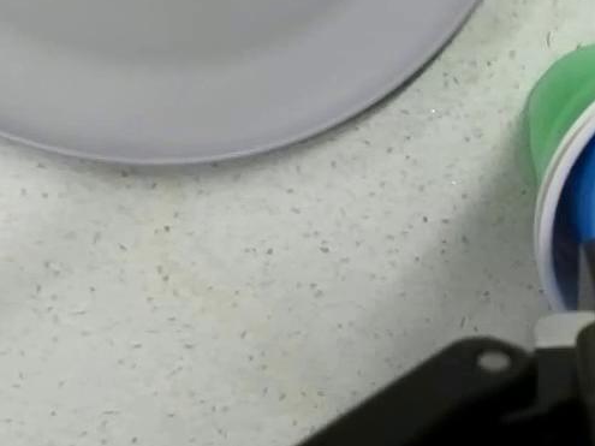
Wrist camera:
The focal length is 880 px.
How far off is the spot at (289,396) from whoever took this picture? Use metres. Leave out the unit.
0.38
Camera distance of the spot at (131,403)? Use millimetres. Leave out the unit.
387
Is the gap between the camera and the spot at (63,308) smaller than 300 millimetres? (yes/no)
No
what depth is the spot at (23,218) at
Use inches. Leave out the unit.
14
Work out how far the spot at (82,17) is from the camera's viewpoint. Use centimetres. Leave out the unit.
32
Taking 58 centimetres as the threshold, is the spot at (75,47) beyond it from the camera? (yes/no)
No
